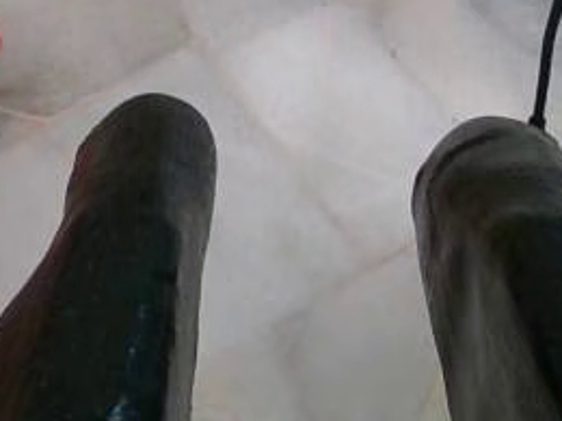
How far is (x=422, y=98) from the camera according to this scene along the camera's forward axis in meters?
0.801

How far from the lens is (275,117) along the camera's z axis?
0.814 meters

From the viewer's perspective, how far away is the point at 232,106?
0.822m

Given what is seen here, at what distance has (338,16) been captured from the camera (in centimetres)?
83.7

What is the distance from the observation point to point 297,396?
0.733 m

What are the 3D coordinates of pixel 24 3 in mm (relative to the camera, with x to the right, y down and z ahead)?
(-267, -216, 890)

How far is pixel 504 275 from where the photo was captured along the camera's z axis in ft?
0.242

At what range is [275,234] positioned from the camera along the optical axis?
779 millimetres

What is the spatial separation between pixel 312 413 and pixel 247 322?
0.092 meters

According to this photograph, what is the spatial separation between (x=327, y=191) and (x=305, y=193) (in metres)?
0.019

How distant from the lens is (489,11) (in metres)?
0.818

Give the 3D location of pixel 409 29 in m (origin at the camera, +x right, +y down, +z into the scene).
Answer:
(0.121, -0.172, 0.823)

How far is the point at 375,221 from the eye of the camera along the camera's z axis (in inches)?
30.37

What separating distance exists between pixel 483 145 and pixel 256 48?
761 mm

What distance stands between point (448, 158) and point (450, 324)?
0.018 meters

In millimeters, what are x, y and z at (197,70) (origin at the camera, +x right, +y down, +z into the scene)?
(-81, -136, 839)
